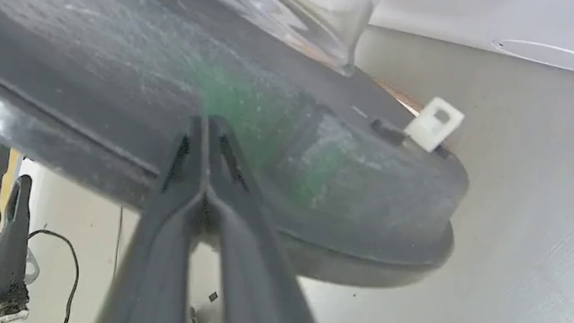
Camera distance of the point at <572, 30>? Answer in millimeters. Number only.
404
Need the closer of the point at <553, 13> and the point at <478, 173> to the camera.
point at <553, 13>
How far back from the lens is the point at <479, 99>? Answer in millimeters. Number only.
621
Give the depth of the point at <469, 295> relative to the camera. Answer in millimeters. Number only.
625
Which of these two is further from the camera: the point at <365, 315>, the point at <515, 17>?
point at <365, 315>
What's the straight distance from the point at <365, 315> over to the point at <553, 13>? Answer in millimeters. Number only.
479
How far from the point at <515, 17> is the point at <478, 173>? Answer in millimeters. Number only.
256
